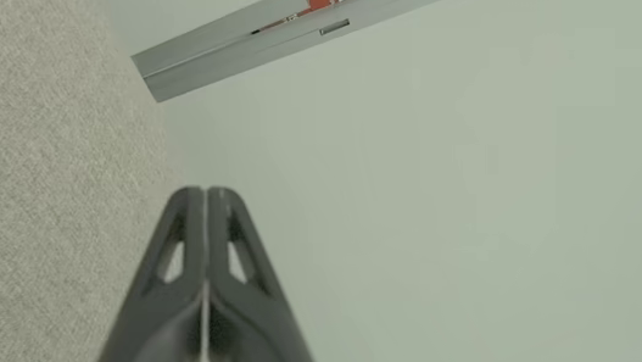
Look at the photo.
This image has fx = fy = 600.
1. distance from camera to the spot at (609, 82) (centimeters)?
76.4 cm
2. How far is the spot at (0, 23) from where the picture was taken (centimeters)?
24.4 cm
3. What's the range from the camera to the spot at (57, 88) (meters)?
0.274 m
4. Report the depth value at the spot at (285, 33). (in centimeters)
71.2 cm
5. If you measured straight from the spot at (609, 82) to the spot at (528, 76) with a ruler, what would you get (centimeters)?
9.1 cm
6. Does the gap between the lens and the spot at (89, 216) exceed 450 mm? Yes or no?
no
